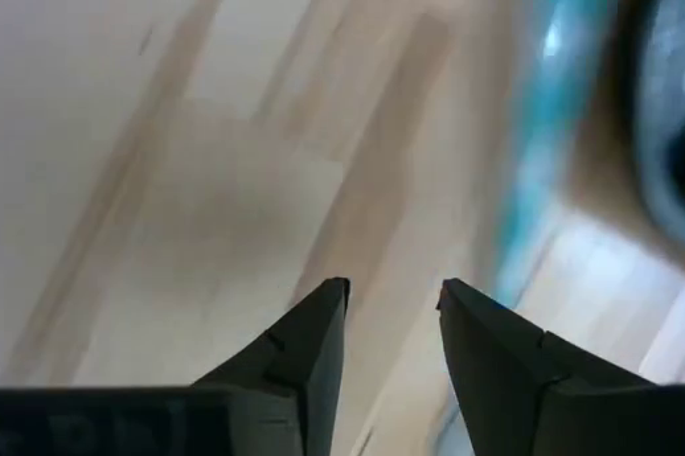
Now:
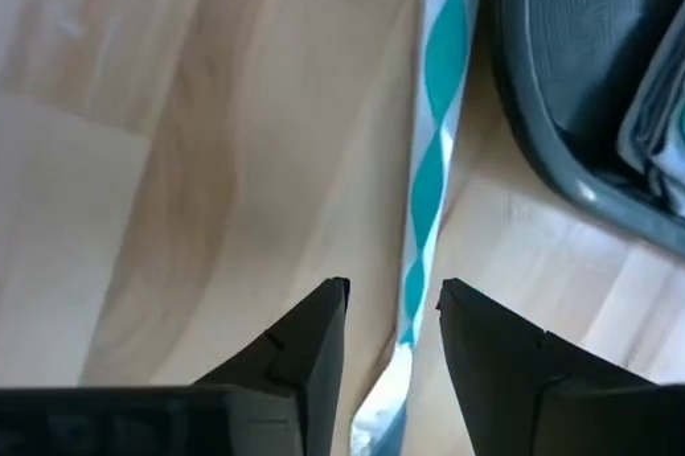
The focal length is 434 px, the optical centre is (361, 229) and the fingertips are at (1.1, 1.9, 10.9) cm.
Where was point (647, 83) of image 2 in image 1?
out of view
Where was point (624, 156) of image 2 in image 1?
out of view
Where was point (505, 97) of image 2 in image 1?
[623, 140]
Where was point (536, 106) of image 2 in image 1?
[645, 147]
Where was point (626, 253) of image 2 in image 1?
[683, 285]
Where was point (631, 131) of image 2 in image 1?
out of view
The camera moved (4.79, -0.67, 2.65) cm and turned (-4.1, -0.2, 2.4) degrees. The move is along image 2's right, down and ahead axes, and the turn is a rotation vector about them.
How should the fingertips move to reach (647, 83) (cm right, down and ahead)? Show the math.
In image 1: out of view, so can't triangulate
Depth by eye ≈ 14.3 cm
Right of the camera = (x - centre x) * depth / focal length = (647 - 361) * 14.3 / 434 = 9.4 cm
Down from the camera = (y - centre y) * depth / focal length = (83 - 229) * 14.3 / 434 = -4.8 cm
Offset = (right, down, depth) - fingertips = (9.4, -4.8, 14.3) - (1.1, 1.9, 10.9) = (8.3, -6.7, 3.4) cm
Between the fingers? no
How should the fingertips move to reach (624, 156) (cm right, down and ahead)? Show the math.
In image 1: out of view, so can't triangulate
Depth by eye ≈ 14.8 cm
Right of the camera = (x - centre x) * depth / focal length = (624 - 361) * 14.8 / 434 = 9.0 cm
Down from the camera = (y - centre y) * depth / focal length = (156 - 229) * 14.8 / 434 = -2.5 cm
Offset = (right, down, depth) - fingertips = (9.0, -2.5, 14.8) - (1.1, 1.9, 10.9) = (7.9, -4.4, 3.9) cm
Between the fingers? no
